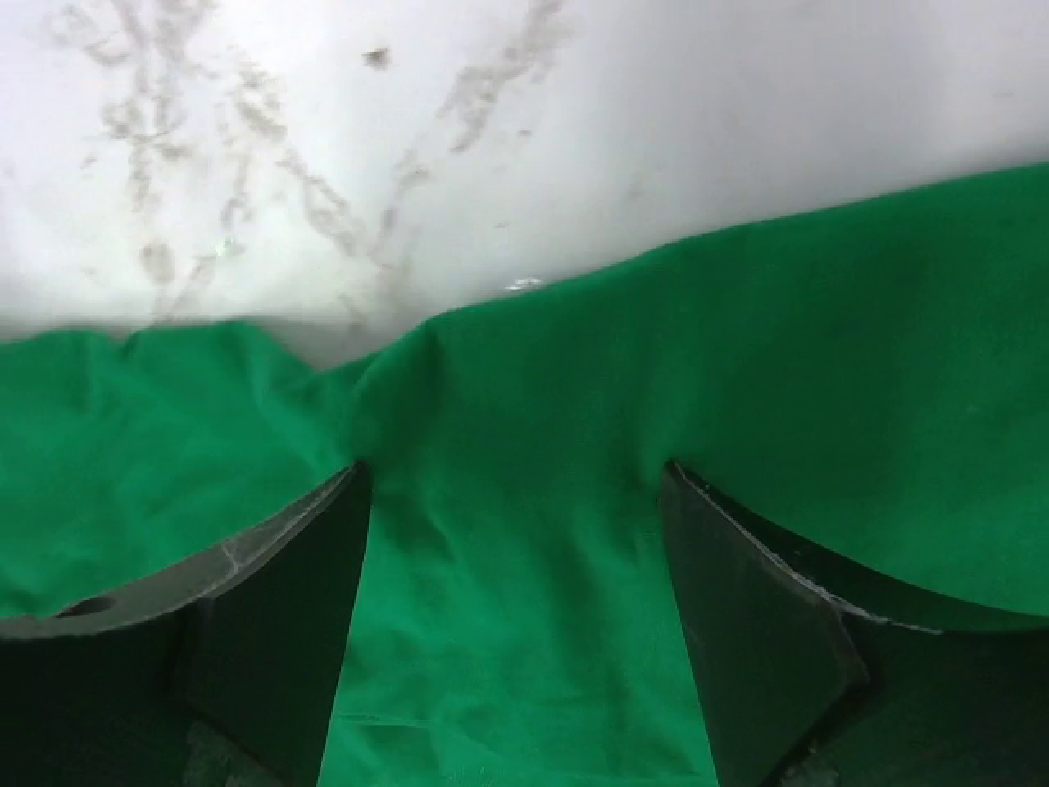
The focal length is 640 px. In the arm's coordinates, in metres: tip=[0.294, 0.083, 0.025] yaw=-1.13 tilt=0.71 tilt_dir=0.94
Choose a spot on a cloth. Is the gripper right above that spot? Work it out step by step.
Cloth: pixel (840, 361)
Where the gripper would land: (530, 467)
Offset right in the picture ~ 0.066 m
Offset up in the picture ~ 0.032 m
Picture right, in the arm's axes = (cos(yaw), sin(yaw)) = (cos(-1.13), sin(-1.13)) = (0.427, -0.904)
Picture up, in the arm's axes = (-sin(yaw), cos(yaw)) = (0.904, 0.427)
Move = offset right * picture right + offset up * picture up = 0.066 * (0.427, -0.904) + 0.032 * (0.904, 0.427) = (0.057, -0.046) m
Goal = tip + move = (0.294, 0.083) + (0.057, -0.046) = (0.351, 0.037) m
Distance to move = sqrt(0.057**2 + (-0.046)**2) = 0.073 m
Lined up (within 0.02 m)? 0.073 >= 0.02, so no
